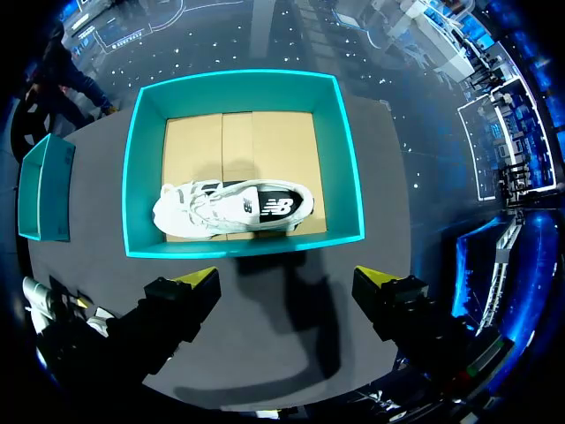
Looking through the camera, the spot at pixel (x=244, y=52) is about 46.4 cm away.
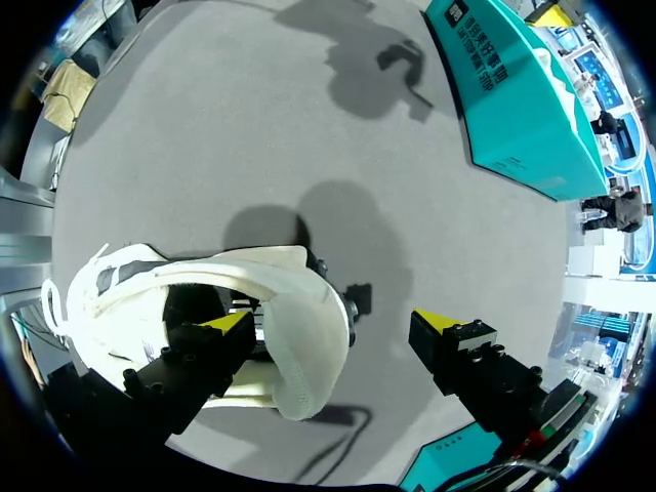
Looking through the camera, the spot at pixel (x=293, y=252) is about 16.9 cm away.
